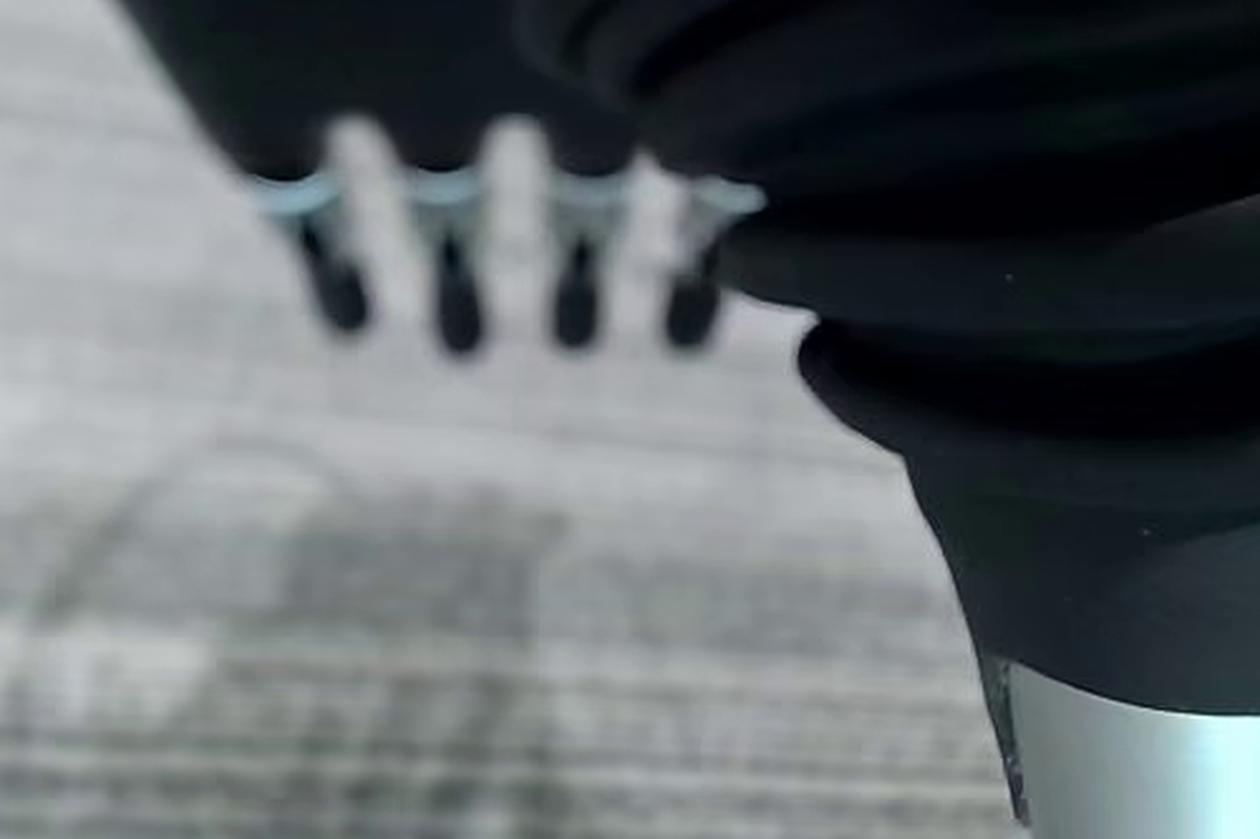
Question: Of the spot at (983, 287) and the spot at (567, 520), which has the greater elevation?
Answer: It's the spot at (983, 287).

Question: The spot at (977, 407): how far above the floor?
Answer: It's 7.5 in up.

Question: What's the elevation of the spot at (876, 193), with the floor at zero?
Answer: It's 7.9 in up.

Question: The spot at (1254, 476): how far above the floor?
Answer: It's 7.9 in up.

